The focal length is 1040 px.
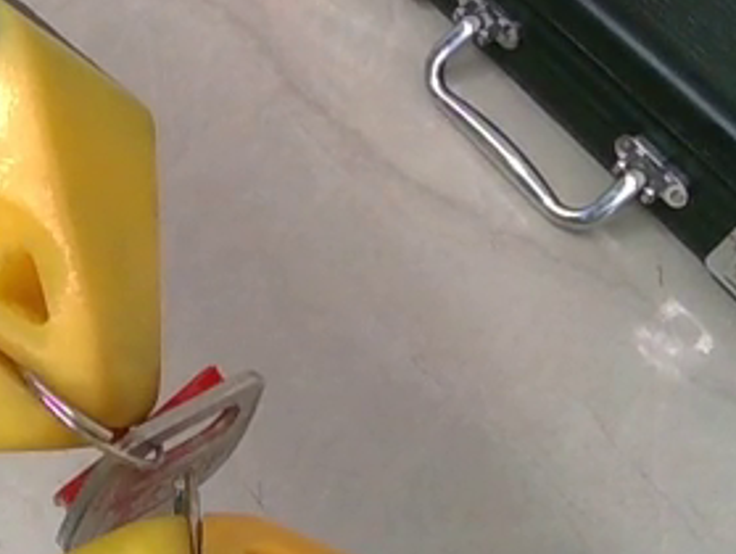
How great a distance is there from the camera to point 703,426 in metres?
0.409

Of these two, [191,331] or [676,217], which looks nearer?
[191,331]

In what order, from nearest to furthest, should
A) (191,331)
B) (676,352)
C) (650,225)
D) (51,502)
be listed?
(51,502) < (191,331) < (676,352) < (650,225)

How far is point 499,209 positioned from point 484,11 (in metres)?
0.088

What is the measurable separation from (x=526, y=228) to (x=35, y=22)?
1.180 feet

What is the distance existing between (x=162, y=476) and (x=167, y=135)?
33.0 cm

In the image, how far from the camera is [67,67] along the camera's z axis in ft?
0.304

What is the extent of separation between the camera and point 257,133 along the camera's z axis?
42.7cm

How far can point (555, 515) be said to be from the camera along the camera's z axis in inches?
14.71

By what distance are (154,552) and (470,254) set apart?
0.346 meters

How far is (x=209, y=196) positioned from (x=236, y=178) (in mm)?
15

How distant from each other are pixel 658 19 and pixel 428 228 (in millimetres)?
121

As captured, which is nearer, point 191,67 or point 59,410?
point 59,410

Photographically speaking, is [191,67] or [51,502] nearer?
[51,502]

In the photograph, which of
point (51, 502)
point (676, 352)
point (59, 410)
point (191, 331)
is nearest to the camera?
point (59, 410)

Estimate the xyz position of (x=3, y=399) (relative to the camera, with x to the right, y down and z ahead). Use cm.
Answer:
(-3.1, 1.1, 8.7)

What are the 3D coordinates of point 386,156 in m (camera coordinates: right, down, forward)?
(0.007, -0.050, 0.439)

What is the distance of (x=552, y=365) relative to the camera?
0.406m

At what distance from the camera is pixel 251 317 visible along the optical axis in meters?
0.381

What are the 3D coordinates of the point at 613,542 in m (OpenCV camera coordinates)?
(0.080, 0.088, 0.375)

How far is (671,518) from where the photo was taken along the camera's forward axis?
0.386m

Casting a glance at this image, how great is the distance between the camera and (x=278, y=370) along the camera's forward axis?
0.373 m

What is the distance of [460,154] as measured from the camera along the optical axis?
0.450 m
